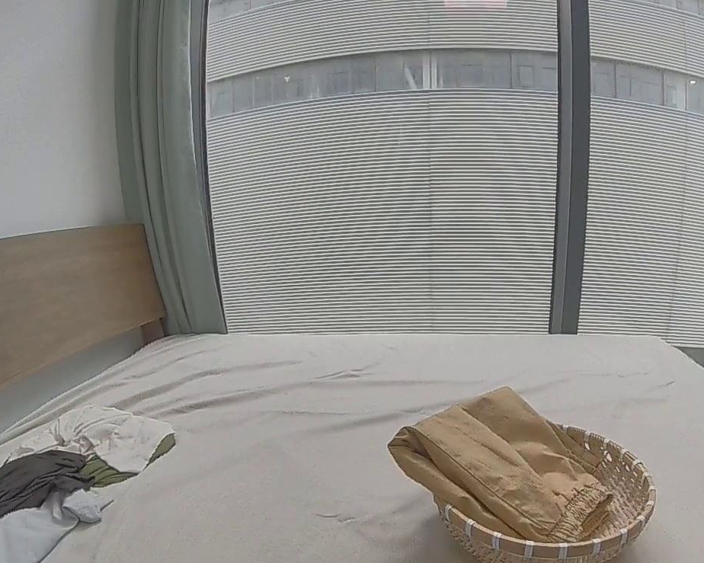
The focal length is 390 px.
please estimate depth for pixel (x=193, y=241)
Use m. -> ~1.56 m
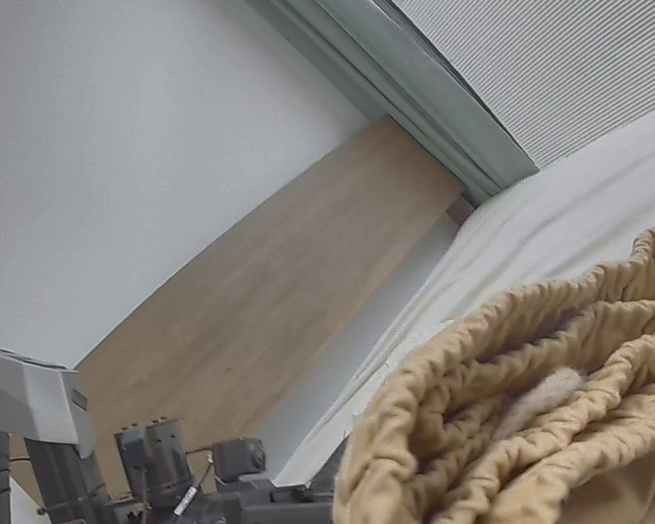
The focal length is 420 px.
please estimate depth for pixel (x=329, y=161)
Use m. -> ~1.29 m
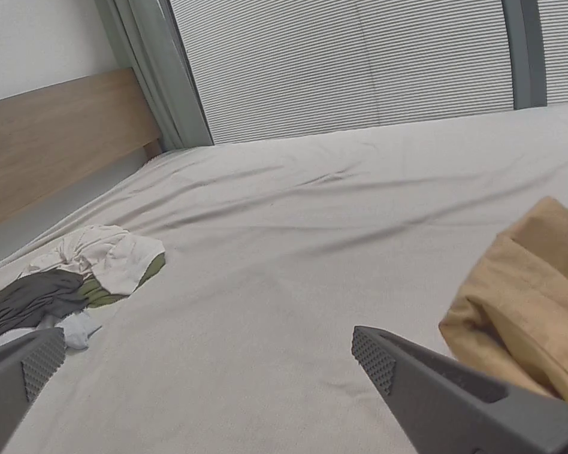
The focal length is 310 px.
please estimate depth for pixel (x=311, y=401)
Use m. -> ~0.32 m
